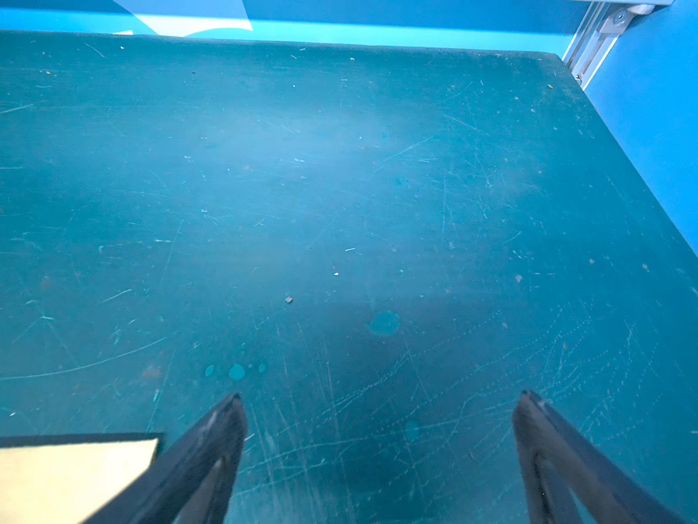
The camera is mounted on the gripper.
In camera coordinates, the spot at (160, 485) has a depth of 6.8 centimeters.
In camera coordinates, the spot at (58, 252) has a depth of 21.3 centimeters.
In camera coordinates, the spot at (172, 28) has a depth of 35.1 centimeters.
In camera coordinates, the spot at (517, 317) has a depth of 18.5 centimeters.
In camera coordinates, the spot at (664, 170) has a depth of 24.0 centimeters.
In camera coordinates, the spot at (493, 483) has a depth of 14.5 centimeters.
